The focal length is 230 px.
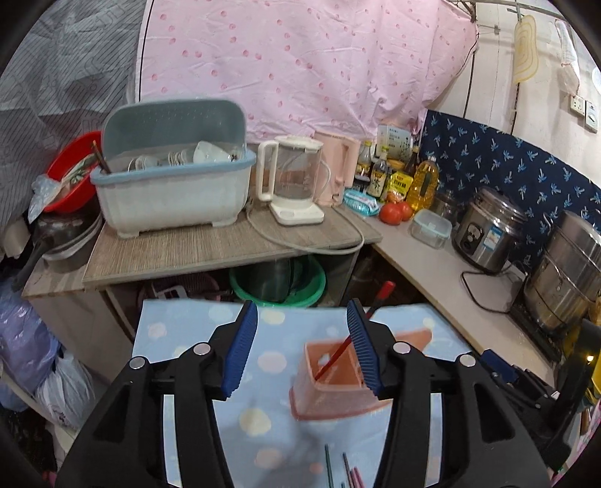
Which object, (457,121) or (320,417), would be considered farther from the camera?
(457,121)

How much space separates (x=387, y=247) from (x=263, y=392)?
539 millimetres

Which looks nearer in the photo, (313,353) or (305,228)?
(313,353)

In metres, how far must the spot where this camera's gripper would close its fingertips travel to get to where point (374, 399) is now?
0.245

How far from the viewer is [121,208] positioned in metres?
0.399

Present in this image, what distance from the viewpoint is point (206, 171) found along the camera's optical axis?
44.6 centimetres

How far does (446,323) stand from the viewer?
1.590 feet

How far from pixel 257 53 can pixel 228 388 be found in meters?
0.805

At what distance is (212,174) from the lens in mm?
457

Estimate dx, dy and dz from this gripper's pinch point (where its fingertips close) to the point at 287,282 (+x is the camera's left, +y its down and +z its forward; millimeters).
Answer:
(47, 101, 668)

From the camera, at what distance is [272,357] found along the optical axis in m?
0.368

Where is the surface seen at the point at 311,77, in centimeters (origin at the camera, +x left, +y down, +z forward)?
(-3.7, -58.3, 66.0)

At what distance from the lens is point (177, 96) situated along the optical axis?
51.9 centimetres

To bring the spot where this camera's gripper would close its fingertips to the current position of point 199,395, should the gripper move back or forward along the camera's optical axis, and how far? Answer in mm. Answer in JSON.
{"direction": "back", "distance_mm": 78}

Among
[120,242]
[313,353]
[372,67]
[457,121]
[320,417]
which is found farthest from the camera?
[457,121]

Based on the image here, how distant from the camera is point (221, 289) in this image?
0.737 metres

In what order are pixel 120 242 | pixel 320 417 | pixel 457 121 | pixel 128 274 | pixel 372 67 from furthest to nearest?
pixel 457 121, pixel 372 67, pixel 120 242, pixel 128 274, pixel 320 417

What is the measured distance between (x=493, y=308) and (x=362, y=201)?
604 mm

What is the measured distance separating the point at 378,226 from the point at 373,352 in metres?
0.759

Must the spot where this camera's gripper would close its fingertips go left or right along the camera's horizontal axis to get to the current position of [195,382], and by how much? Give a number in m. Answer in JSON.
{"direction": "left", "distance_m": 0.033}

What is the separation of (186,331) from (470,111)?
4.741ft

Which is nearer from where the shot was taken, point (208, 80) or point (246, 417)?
point (246, 417)

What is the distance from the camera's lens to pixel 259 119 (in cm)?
68.4

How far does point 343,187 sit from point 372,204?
162 mm

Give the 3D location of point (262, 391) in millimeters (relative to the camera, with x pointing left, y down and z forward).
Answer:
(61, 234, 309)

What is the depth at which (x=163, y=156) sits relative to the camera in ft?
1.869

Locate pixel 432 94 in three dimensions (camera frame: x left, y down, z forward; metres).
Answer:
(-0.673, -0.762, 0.860)
